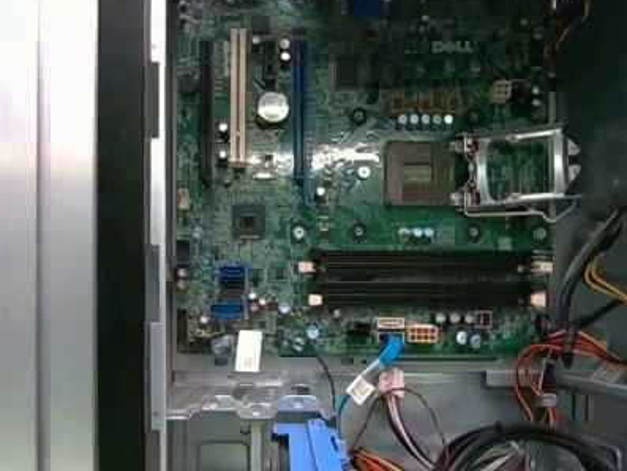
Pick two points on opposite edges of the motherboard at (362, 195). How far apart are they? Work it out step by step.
True span ≈ 22.6 cm
Edges: (362, 0), (362, 353)
Span in the image = 353 - 0 = 353 px
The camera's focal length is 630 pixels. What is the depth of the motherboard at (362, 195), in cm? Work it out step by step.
Distance from the camera = focal length × true span / span in the image = 630 × 22.6 / 353 = 40.3 cm
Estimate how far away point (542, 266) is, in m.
0.386
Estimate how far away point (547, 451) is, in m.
0.364
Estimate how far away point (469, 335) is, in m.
0.404
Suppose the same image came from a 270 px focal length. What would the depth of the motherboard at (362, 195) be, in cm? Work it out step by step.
Distance from the camera = focal length × true span / span in the image = 270 × 22.6 / 353 = 17.3 cm
